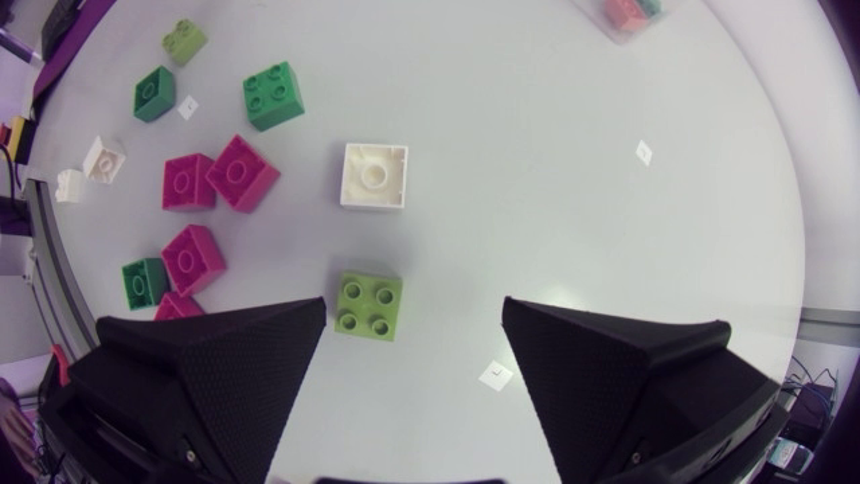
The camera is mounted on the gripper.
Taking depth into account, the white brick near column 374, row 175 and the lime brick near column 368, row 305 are 0.065 meters apart.
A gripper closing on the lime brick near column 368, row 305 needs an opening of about 0.030 meters.
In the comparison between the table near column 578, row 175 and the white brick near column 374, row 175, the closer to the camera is the white brick.
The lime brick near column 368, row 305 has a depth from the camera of 0.148 meters.
